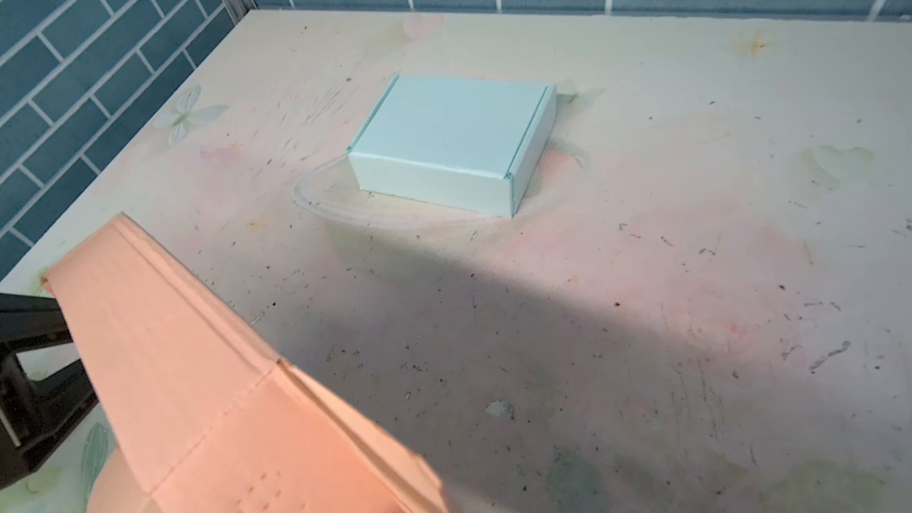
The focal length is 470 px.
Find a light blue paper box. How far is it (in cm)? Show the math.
Pixel: (447, 144)
Edge pixels: (438, 203), (462, 78)
Span in pixels = sqrt((462 - 438)^2 + (203 - 78)^2) = 127 px
Actual span ≈ 11.0 cm
Depth = focal length * actual span / span in pixels = 470 * 11.0 / 127 = 40.7 cm
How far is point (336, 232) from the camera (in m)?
0.429
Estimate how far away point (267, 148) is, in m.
0.526
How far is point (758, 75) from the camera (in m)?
0.385
